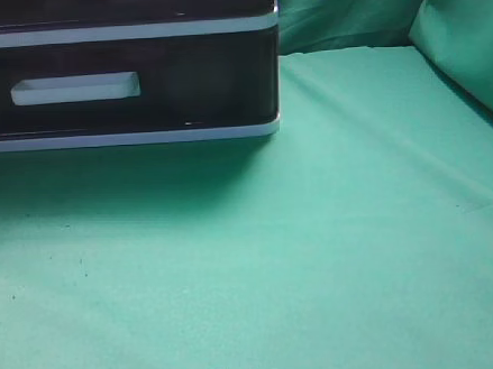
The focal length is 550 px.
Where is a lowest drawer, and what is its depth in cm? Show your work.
Pixel: (84, 93)
Edge pixels: (78, 27), (86, 145)
Size in the image = sqrt((86 - 78)**2 + (145 - 27)**2) = 118 px
Physical size ~ 9.9 cm
Distance from the camera = focal length * physical size / size in the image = 550 * 9.9 / 118 = 46.1 cm
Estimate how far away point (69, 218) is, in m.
0.412
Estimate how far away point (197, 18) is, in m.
0.432
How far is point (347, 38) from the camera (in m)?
0.646
